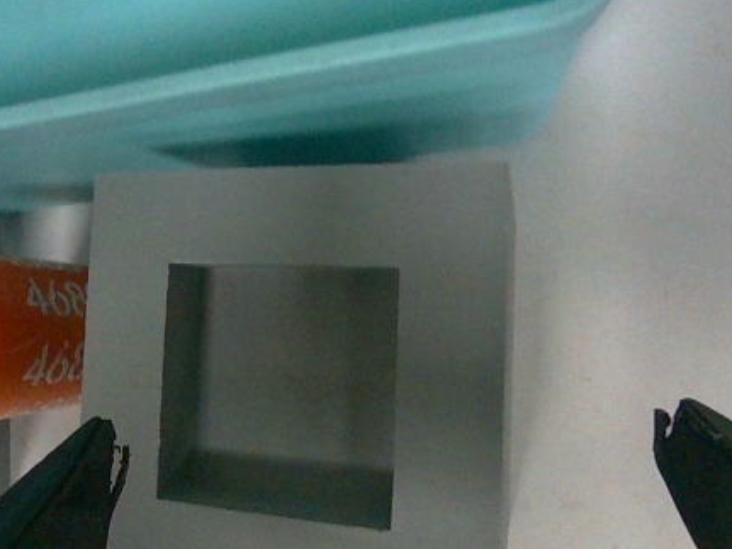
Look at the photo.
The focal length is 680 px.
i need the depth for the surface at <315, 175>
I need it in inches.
5.4 inches
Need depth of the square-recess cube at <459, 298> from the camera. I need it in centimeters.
13.0 centimeters
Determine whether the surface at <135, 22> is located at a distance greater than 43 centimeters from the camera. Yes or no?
No
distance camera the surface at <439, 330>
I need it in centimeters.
13.0 centimeters
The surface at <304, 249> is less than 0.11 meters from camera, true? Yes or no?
No
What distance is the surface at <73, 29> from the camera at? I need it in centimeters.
24.0 centimeters
